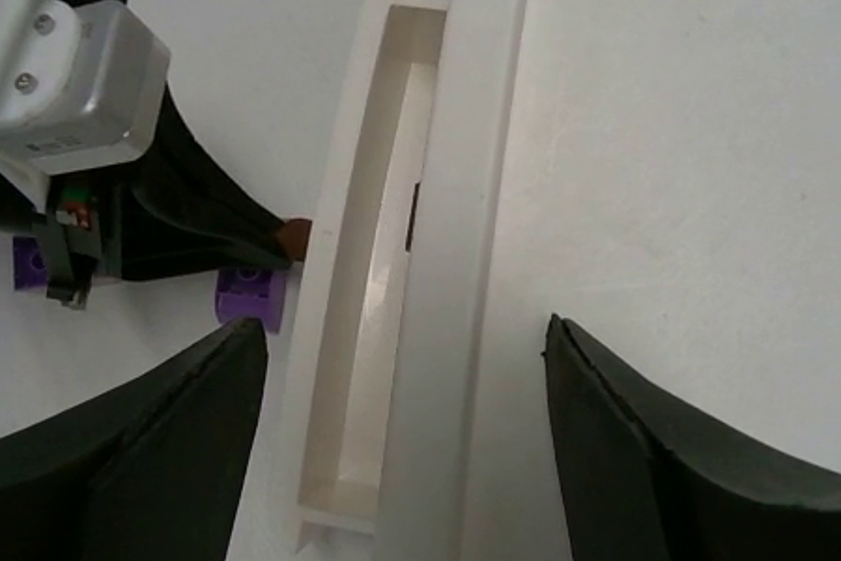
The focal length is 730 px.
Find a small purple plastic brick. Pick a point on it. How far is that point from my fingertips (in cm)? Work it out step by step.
Where the fingertips would meet: at (404, 336), depth: about 14.9 cm
Small purple plastic brick: at (245, 290), depth: about 39.6 cm
Forward = object depth - fingertip depth = 39.6 - 14.9 = 24.7 cm
Right of the fingertips: about -9.7 cm
Down from the fingertips: about 0.3 cm
Distance = sqrt(forward^2 + right^2 + down^2) = sqrt(24.7^2 + (-9.7)^2 + 0.3^2) = 26.5 cm
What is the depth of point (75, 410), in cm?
9.4
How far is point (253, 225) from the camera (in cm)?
33.8
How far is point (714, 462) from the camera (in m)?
0.08
